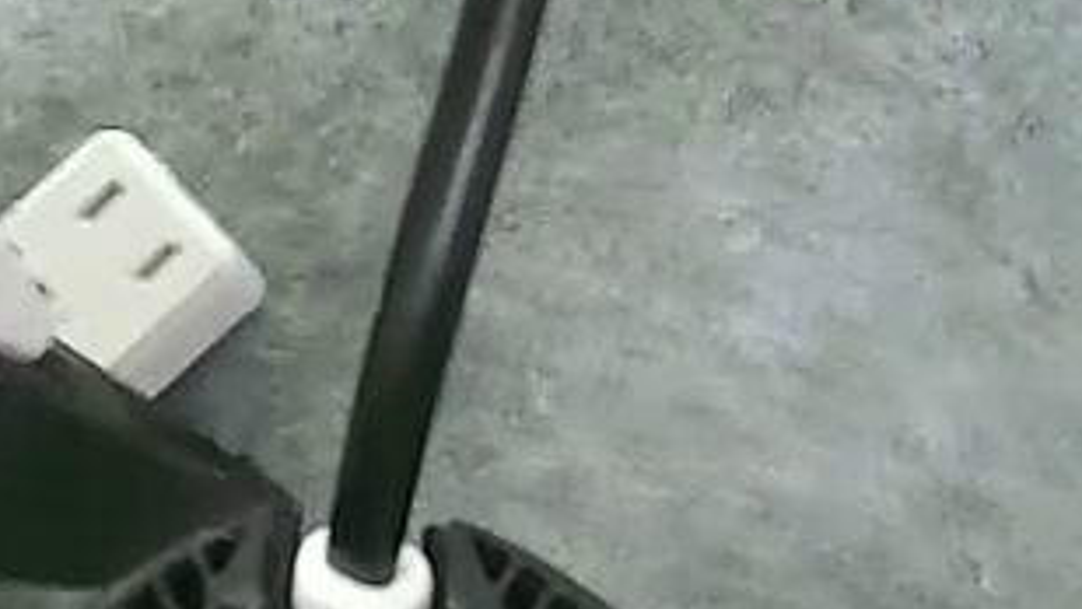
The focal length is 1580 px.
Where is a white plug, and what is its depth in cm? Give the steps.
Pixel: (145, 274)
Opposite edges: (49, 178), (202, 351)
Span in pixels = sqrt((202 - 49)**2 + (351 - 178)**2) = 231 px
Actual span ~ 3.5 cm
Distance from the camera = focal length * actual span / span in pixels = 1580 * 3.5 / 231 = 23.9 cm
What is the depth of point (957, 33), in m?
0.272
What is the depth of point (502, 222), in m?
0.263
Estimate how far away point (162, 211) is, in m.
0.238
